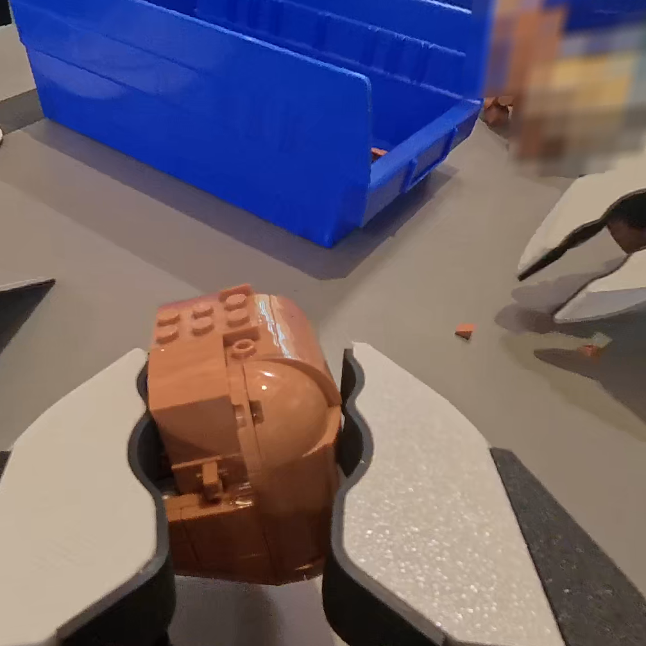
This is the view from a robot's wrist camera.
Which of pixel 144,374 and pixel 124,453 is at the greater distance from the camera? Pixel 144,374
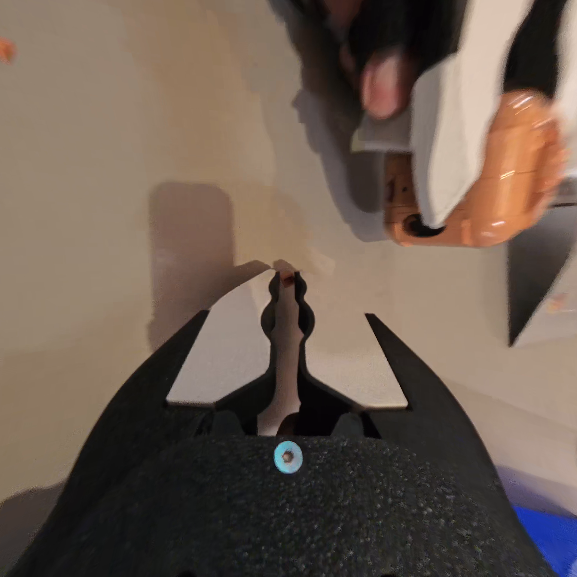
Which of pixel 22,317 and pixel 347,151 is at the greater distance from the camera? Pixel 347,151
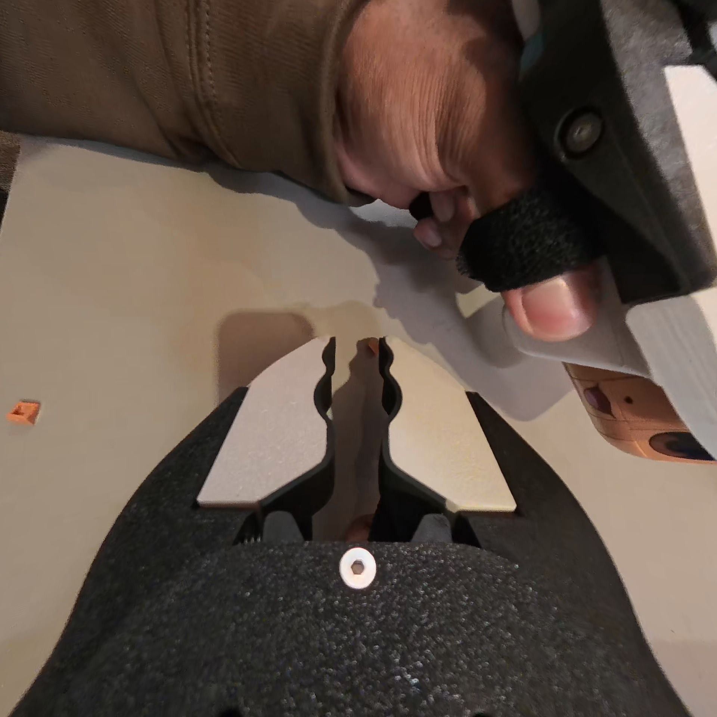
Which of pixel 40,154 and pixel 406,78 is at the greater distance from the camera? Pixel 40,154
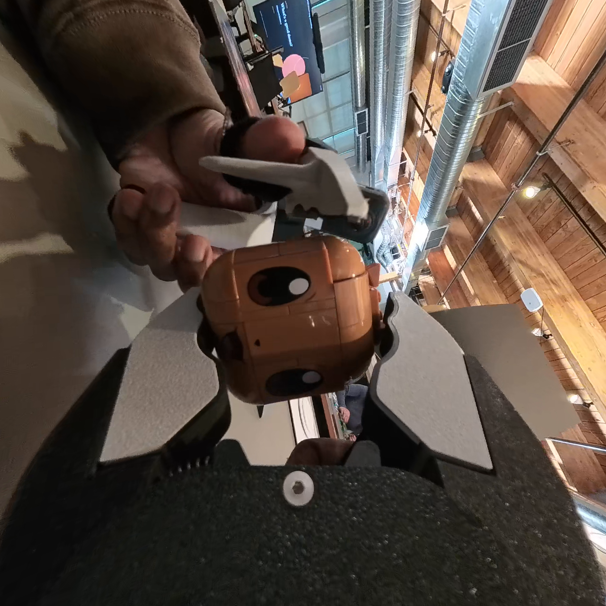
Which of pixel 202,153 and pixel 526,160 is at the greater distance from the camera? Pixel 526,160
